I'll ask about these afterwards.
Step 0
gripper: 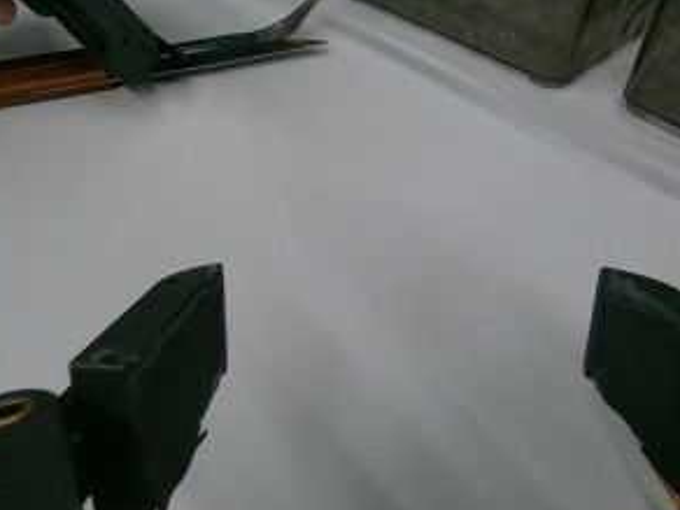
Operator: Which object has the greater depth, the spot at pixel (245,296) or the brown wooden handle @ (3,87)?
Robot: brown wooden handle @ (3,87)
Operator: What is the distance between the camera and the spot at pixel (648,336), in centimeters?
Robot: 7.8
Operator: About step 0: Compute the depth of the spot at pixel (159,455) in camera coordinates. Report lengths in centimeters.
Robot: 6.8
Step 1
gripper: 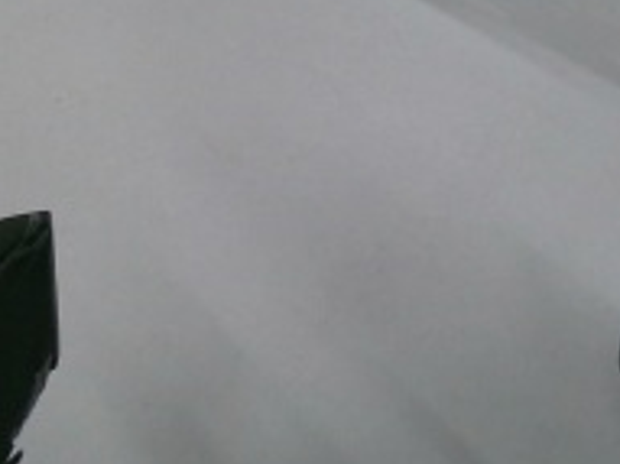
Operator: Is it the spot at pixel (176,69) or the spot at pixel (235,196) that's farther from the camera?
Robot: spot at pixel (176,69)
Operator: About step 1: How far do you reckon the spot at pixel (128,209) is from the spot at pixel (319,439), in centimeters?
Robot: 7.2
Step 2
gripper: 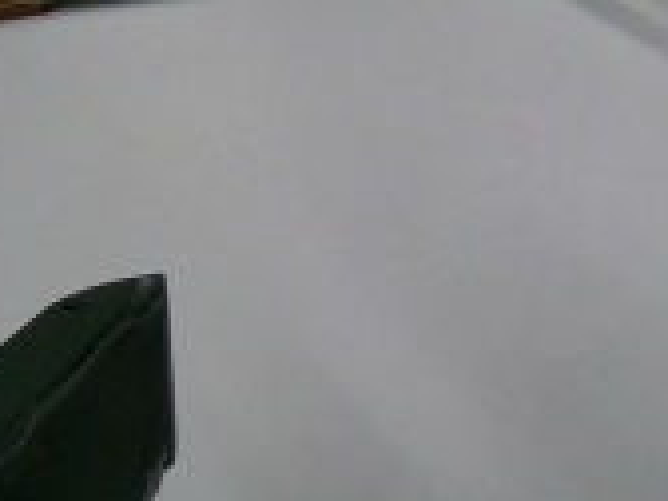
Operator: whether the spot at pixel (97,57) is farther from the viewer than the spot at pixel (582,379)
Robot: yes
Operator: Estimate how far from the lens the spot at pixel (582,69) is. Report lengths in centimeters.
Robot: 20.9
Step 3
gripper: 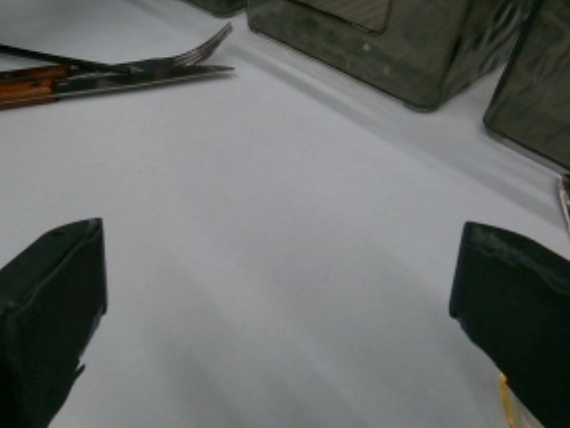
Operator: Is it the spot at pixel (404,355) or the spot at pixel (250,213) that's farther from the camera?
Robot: spot at pixel (250,213)
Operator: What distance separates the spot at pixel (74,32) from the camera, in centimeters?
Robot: 30.2
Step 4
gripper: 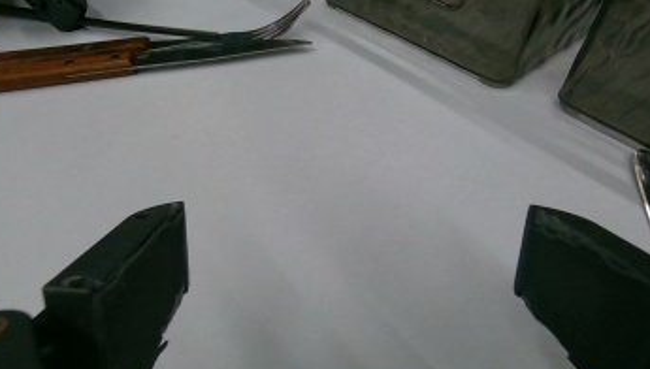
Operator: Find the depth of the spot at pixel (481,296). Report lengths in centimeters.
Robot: 14.2
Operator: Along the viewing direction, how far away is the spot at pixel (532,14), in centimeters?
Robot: 19.2
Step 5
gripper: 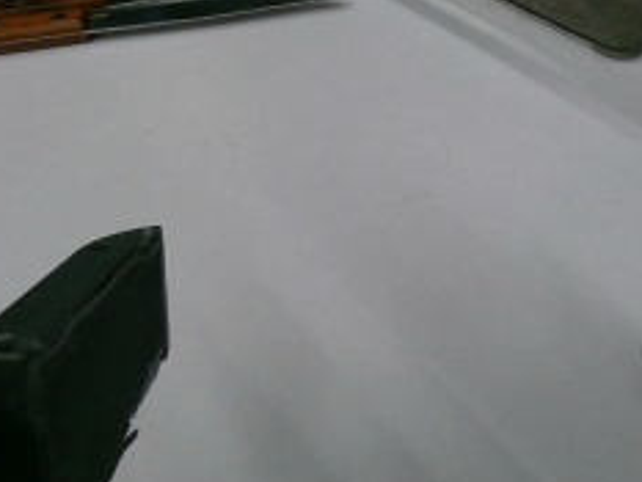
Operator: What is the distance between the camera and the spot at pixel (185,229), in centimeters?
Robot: 17.7
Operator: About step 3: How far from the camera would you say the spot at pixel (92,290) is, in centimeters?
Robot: 7.8
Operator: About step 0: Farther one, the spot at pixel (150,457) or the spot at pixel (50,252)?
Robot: spot at pixel (50,252)
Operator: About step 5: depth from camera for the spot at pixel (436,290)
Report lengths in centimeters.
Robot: 15.6
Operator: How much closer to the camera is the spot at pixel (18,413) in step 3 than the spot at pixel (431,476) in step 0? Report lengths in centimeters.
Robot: 6.5
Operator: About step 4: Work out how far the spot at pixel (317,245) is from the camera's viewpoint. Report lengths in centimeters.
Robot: 15.8
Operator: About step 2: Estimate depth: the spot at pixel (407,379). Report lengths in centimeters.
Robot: 15.7
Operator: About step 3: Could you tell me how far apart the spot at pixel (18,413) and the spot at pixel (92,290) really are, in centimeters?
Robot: 2.5
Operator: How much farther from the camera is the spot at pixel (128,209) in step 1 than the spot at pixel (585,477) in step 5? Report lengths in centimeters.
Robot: 4.3
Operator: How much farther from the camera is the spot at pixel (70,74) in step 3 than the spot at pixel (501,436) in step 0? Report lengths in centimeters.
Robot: 12.2
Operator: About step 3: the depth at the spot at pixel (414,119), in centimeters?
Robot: 22.9
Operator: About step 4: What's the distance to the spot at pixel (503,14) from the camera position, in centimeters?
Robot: 19.8
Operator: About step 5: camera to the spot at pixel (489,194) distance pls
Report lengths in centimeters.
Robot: 17.5
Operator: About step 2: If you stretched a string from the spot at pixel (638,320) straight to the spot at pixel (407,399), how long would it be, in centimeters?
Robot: 4.6
